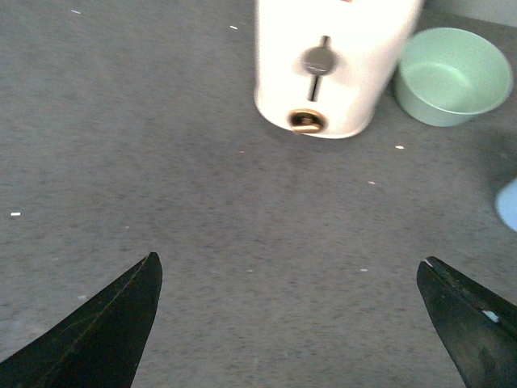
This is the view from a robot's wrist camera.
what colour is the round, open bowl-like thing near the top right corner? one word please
green
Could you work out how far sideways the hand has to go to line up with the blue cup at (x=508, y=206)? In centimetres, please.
right by 24.4
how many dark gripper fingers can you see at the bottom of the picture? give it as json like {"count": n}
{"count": 2}
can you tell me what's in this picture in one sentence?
a gripper's two black fingers point over a dark grey speckled surface, with a white rounded container with a latch-like part at the top, a pale green bowl-like thing beside it and part of something blue at the right edge.
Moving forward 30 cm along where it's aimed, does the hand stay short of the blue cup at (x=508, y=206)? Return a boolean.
False
